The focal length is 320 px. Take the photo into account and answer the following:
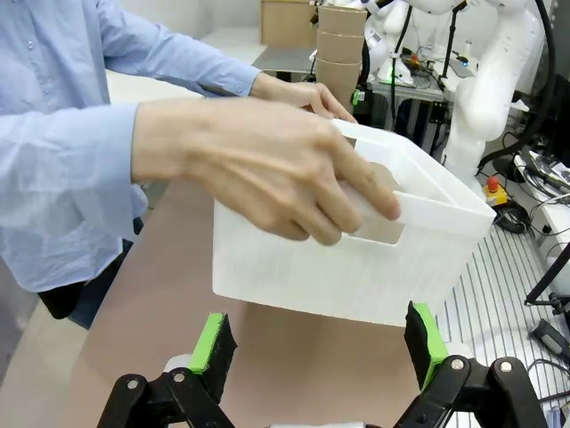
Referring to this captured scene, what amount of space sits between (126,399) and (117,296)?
534 mm

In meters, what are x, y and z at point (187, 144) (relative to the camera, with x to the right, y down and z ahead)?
(-0.062, -0.048, 0.193)

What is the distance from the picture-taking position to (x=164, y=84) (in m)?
1.328

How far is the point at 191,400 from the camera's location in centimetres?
8.2

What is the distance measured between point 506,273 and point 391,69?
1379mm

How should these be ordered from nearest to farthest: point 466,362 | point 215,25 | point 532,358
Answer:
point 466,362 < point 532,358 < point 215,25

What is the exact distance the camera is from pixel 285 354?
47.3cm

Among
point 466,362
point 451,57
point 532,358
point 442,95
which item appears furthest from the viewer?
point 451,57

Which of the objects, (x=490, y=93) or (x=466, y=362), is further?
(x=490, y=93)

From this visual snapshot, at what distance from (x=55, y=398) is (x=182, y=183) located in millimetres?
1259

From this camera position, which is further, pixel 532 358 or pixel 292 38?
pixel 292 38

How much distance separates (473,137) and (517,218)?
1.247ft

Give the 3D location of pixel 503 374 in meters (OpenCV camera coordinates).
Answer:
(0.068, 0.048, 0.077)

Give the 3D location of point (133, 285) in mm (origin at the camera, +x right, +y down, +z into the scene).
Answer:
(-288, 123, 553)

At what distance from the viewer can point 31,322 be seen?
1328 millimetres

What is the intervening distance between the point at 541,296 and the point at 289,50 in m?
1.965

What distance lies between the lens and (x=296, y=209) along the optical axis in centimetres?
19.2

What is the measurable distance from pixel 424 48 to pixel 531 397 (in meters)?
2.907

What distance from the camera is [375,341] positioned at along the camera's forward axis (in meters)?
0.487

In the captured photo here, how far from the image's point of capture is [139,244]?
0.626 meters

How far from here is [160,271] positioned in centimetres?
58.1

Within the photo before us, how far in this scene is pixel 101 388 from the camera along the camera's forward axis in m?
0.404

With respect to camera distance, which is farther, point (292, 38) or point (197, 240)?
point (292, 38)
